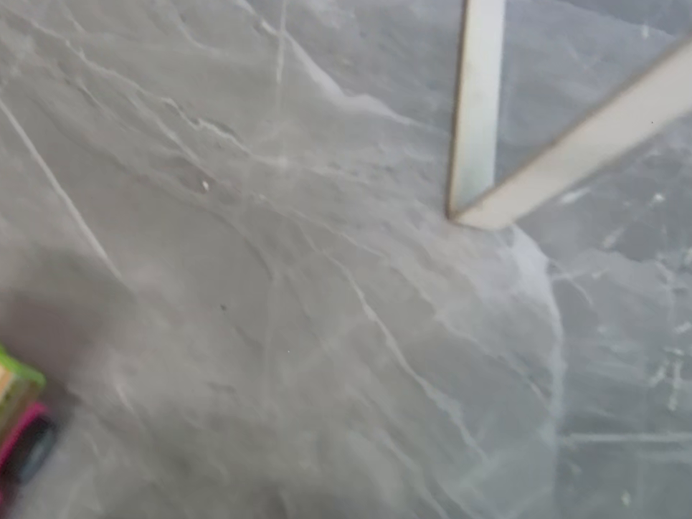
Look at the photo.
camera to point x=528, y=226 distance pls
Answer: Estimated at 15.0 cm.
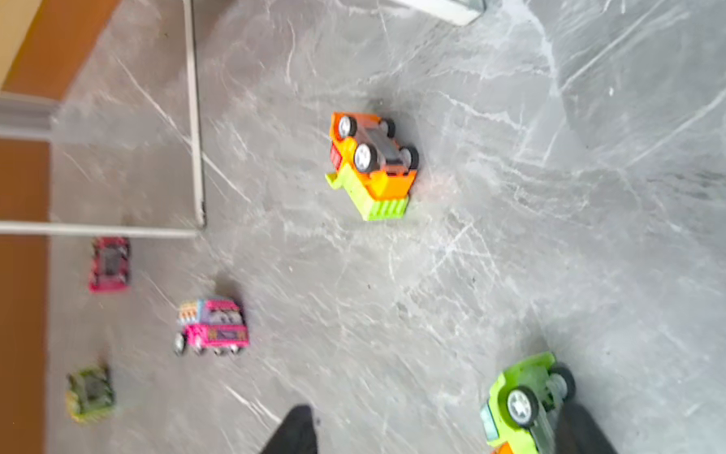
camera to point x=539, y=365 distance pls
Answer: Estimated at 20.2 cm.
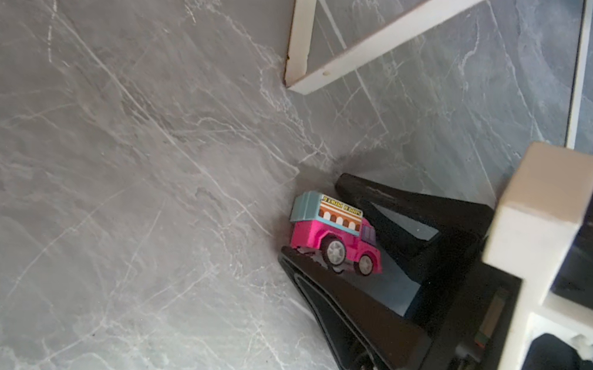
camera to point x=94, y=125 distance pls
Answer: Estimated at 16.9 cm.
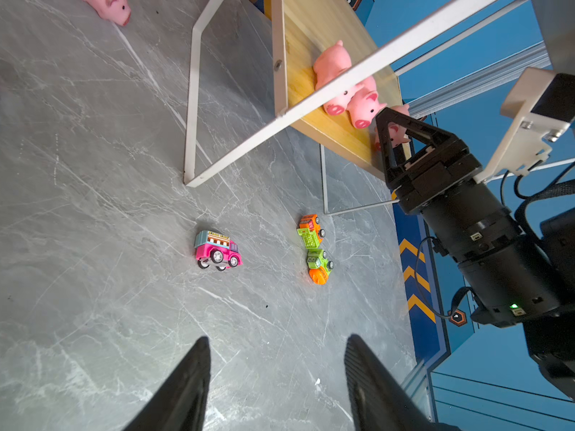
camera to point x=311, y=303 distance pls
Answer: Estimated at 40.3 cm.
